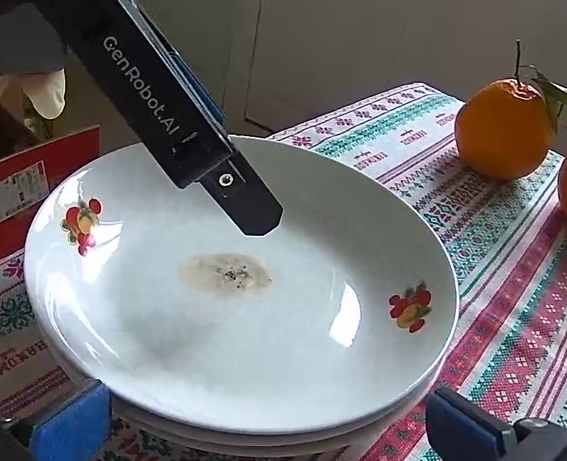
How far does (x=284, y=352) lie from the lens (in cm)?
20.9

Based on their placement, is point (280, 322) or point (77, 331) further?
point (280, 322)

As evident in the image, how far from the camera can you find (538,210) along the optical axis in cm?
38.0

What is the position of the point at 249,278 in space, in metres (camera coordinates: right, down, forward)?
(-0.015, 0.022, 0.239)

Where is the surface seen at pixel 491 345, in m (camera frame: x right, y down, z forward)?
(0.108, 0.058, 0.256)

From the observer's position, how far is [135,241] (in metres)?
0.243

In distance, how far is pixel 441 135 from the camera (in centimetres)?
45.0

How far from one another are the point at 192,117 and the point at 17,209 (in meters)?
0.696

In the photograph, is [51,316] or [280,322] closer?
[51,316]

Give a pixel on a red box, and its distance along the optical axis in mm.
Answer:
(4,205), 711 mm

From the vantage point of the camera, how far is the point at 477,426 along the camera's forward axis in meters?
0.109

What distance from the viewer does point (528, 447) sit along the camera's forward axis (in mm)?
81

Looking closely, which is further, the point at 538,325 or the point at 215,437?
the point at 538,325

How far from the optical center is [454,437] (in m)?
0.118

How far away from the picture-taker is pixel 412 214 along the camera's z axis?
0.253 meters

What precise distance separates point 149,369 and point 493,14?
99.1cm

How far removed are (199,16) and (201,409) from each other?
135.1 centimetres

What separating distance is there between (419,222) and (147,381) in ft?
0.479
